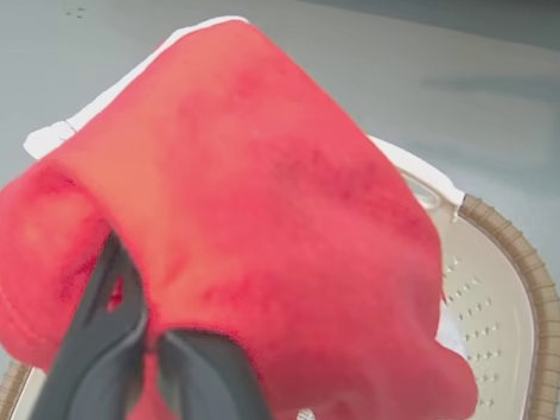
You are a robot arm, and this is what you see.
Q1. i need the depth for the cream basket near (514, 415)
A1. About 29.2 centimetres

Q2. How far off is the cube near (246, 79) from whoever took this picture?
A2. No cube in this image

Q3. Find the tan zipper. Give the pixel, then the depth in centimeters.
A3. Tan zipper not visible

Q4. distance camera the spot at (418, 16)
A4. About 52.1 centimetres

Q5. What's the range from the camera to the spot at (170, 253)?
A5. About 8.7 centimetres

